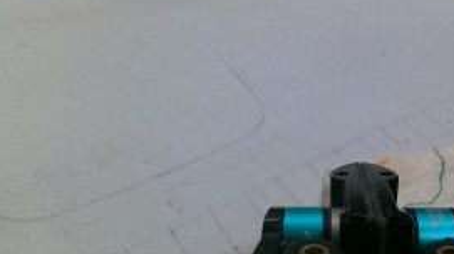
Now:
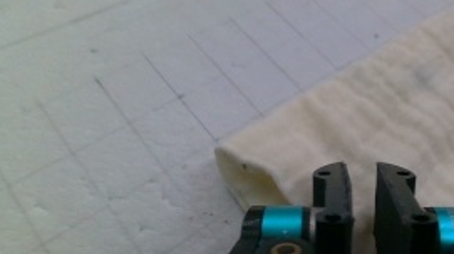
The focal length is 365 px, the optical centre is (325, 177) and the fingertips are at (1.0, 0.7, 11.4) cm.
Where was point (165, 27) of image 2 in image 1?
[226, 183]
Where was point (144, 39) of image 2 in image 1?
[210, 193]
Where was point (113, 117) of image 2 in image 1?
out of view
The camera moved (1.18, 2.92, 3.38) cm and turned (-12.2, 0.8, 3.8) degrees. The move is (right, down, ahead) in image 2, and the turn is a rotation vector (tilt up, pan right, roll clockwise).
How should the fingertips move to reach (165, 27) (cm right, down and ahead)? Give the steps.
Match in image 1: (226, 183)
Lens distortion: small
Corrected for the turn = (226, 183) rotated by (12.2, -0.8, -3.8) degrees = (217, 111)
Disparity in y = 111 - 27 = 84 px
Pixels from centre = 111 - 177 = -66 px
Depth = (focal length * move down - pixels from centre * move ahead) / disparity = (365 * 2.92 - (-66) * 3.38) / 84 = (1065.8 - (-223.08)) / 84 = 1288.88 / 84 = 15.3 cm
Right of the camera = (x - centre x) * depth / focal length = (165 - 325) * 15.3 / 365 = -6.7 cm
Down from the camera = (y - centre y) * depth / focal length = (27 - 177) * 15.3 / 365 = -6.3 cm
Offset = (right, down, depth) - fingertips = (-6.7, -6.3, 15.3) - (1.0, 0.7, 11.4) = (-7.7, -7.0, 3.9) cm
Between the fingers? no
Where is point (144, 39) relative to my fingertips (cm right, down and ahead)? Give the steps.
Match in image 1: (210, 193)
Lens distortion: small
Corrected for the turn = (210, 193) rotated by (12.2, -0.8, -3.8) degrees = (202, 123)
Disparity in y = 123 - 39 = 84 px
Pixels from centre = 123 - 177 = -54 px
Depth = (focal length * move down - pixels from centre * move ahead) / disparity = (365 * 2.92 - (-54) * 3.38) / 84 = (1065.8 - (-182.52)) / 84 = 1248.32 / 84 = 14.9 cm
Right of the camera = (x - centre x) * depth / focal length = (144 - 325) * 14.9 / 365 = -7.4 cm
Down from the camera = (y - centre y) * depth / focal length = (39 - 177) * 14.9 / 365 = -5.6 cm
Offset = (right, down, depth) - fingertips = (-7.4, -5.6, 14.9) - (1.0, 0.7, 11.4) = (-8.4, -6.3, 3.5) cm
Between the fingers? no
